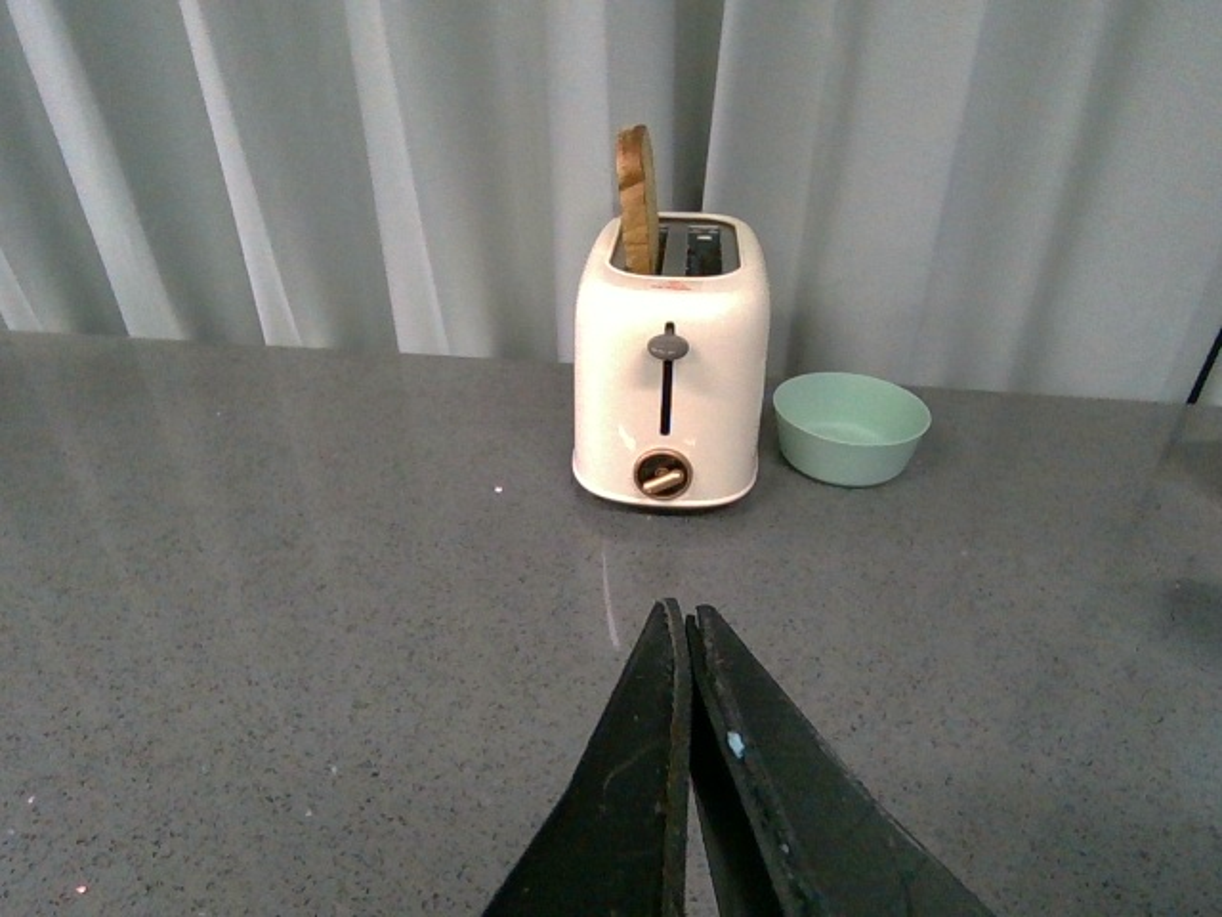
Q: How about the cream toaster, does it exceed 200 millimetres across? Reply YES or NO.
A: NO
